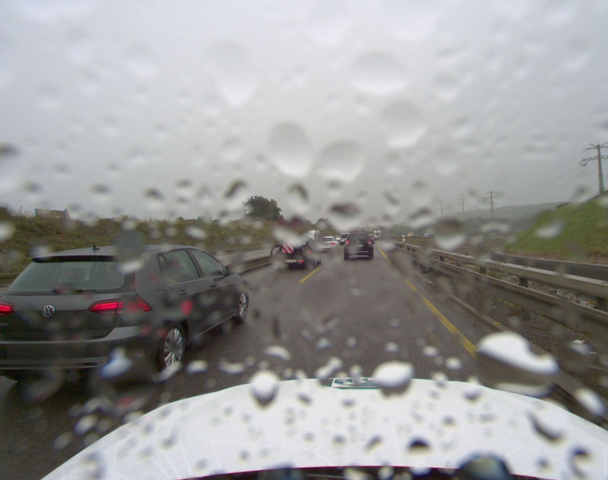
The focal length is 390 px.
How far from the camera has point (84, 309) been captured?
11.6ft

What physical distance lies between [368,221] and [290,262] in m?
7.30

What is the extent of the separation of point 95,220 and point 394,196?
29.0 meters

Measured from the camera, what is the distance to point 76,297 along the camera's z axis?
3561 mm

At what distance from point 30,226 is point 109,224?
38.9 feet

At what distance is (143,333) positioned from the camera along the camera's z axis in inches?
152

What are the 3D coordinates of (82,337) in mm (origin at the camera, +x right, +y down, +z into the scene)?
(-1820, 799, 3499)

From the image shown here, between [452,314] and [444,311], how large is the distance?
0.95ft

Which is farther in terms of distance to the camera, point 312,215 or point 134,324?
point 312,215

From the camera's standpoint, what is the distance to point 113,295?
143 inches

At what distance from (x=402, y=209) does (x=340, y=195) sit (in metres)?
4.64

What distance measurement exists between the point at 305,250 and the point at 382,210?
215 inches

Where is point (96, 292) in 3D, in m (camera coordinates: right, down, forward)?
(-1.74, 0.44, 3.55)

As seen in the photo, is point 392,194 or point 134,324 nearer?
point 134,324

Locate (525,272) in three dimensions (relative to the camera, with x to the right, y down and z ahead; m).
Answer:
(3.44, 0.50, 5.60)

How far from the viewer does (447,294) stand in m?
8.61

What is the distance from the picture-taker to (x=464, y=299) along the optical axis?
25.8ft

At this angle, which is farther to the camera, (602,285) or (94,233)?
(94,233)

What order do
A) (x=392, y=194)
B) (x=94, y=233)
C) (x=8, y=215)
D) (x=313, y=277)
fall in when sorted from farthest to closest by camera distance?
1. (x=94, y=233)
2. (x=8, y=215)
3. (x=392, y=194)
4. (x=313, y=277)

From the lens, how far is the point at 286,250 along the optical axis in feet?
55.2

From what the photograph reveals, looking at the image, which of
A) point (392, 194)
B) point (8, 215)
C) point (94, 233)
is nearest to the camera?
point (392, 194)

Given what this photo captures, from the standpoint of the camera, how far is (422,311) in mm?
7260

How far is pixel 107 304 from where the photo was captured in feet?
11.9
